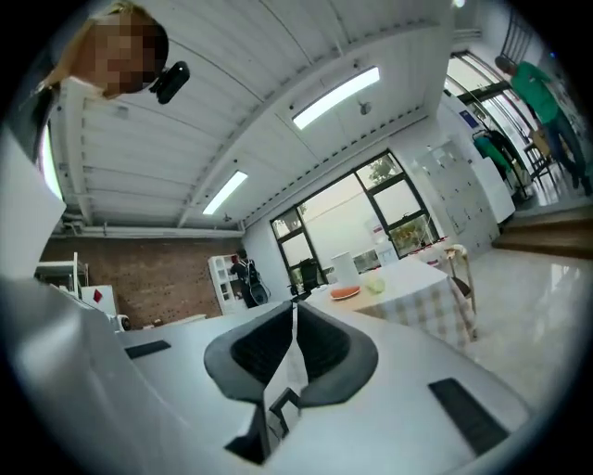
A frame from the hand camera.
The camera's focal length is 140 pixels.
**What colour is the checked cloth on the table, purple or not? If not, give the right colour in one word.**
Beige

**What is the depth value of the table at (408, 279) (feet)? Tell me briefly.**
About 1.7 feet from the camera.

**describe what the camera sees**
A fisheye view over a gripper shows a bright room with a cloth-covered table, windows, a brick wall, a person close to the camera and another in a green top.

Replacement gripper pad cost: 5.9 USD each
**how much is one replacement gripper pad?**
5.9 USD

**i need the depth for point (419, 278)
Answer in feet. Tell me briefly.**
Close to 1.5 feet.

**Tell me the distance from the viewpoint to point (344, 170). Answer in feet. Answer in a sentence.**
Point (344, 170) sits about 9.5 feet away.

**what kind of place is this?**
Indoor room with large windows

